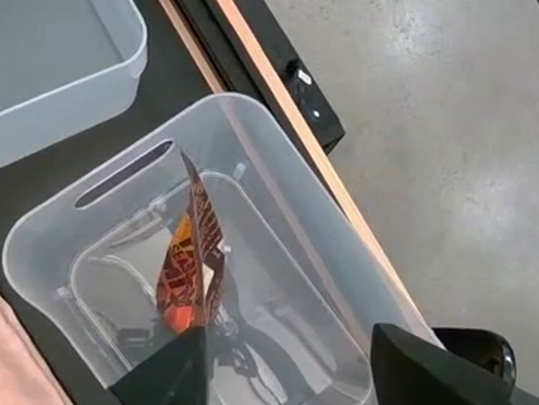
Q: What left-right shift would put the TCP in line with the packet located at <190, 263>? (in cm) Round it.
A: 3 to the left
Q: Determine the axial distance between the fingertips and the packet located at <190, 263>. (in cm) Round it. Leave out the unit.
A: 11
